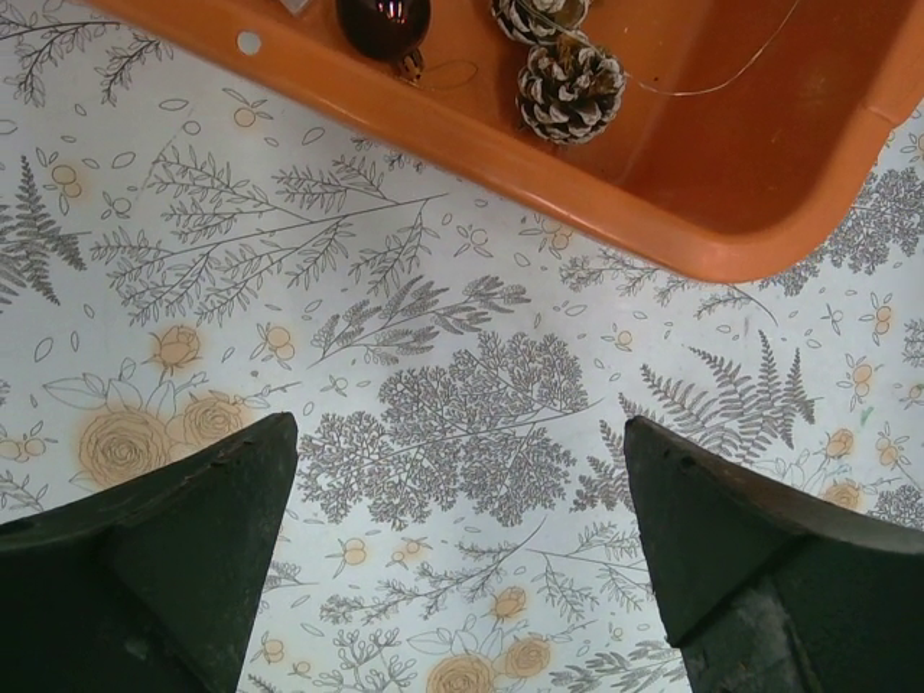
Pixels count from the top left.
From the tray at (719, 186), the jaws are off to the left as seen in the photo.
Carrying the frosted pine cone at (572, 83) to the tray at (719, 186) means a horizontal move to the right in the frame.
